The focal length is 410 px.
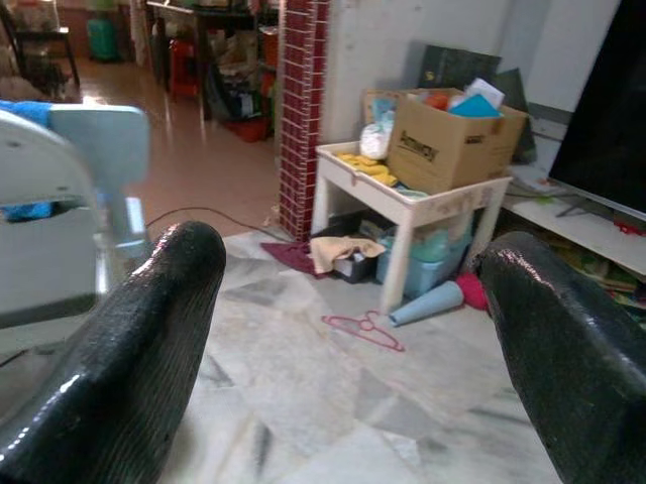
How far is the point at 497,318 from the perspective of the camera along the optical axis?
0.091 metres

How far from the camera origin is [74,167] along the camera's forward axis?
1.716 feet

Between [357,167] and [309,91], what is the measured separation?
283 mm

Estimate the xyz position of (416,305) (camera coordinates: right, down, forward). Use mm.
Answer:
(283, 205, 1239)

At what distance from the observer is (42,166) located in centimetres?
50.3

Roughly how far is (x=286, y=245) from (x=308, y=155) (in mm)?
355

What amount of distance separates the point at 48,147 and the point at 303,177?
964mm

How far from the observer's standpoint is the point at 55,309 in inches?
25.30

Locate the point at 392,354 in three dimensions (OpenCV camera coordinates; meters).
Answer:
(0.189, 0.324, 1.122)

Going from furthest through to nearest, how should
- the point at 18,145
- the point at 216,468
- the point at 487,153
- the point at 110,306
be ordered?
the point at 487,153
the point at 216,468
the point at 18,145
the point at 110,306

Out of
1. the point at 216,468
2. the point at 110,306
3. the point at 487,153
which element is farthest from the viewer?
the point at 487,153

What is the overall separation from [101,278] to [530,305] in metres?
0.741

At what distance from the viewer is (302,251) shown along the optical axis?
1.497 meters

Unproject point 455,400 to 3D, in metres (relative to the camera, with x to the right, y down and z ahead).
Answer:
(0.329, 0.407, 1.006)

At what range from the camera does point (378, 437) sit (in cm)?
91.6

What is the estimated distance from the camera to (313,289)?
52.41 inches

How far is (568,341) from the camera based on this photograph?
0.067 m

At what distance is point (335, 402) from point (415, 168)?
71.5cm

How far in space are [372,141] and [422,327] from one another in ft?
2.052

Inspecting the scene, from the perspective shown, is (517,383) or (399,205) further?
(399,205)

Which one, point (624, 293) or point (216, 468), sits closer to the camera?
point (216, 468)

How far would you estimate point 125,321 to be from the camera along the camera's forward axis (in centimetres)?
6.1

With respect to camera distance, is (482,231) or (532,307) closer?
(532,307)
